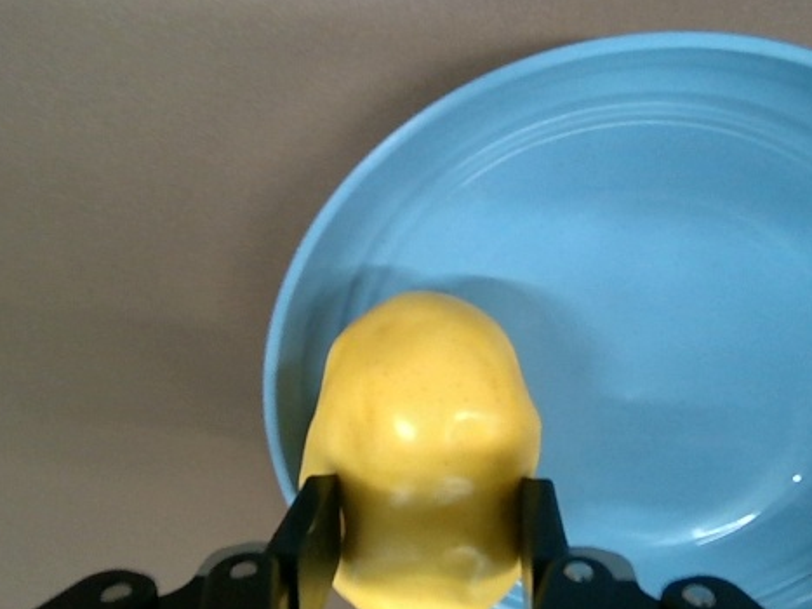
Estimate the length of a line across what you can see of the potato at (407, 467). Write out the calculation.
True span ≈ 5.3 cm
Endpoints: (302, 452), (519, 484)
Span in pixels = √((519 - 302)² + (484 - 452)²) = 219 px
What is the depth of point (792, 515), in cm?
19.8
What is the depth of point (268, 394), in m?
0.173
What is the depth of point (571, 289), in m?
0.179
